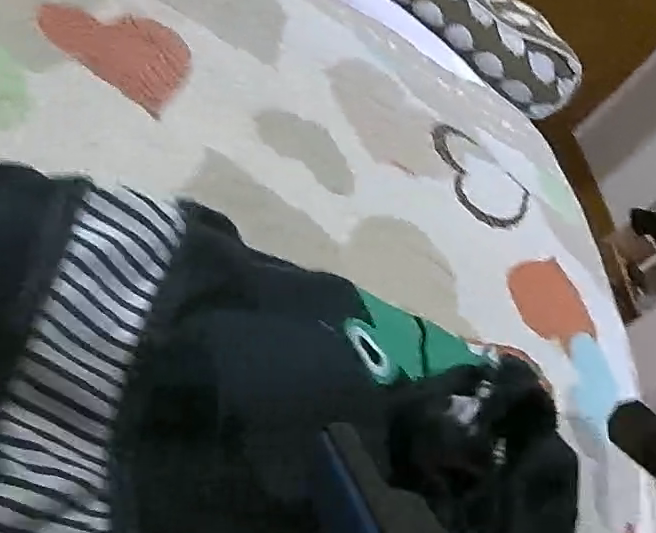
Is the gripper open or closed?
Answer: The gripper looks open, with a gap between the dark parts at the bottom and right edges, though little of it is in view.
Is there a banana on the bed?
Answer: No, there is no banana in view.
If I'm looking through this camera, how far away is the spot at pixel (647,348) (cm)? Number only.
Answer: 168.8
please estimate depth for the spot located at (225,401)
Answer in cm. Number only.
Answer: 19.4
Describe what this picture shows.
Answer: A dark piece of clothing or fabric with a black-and-white striped section and a green patch lies on a pale sheet printed with hearts and other colored shapes, with a dotted patterned item at the top edge.
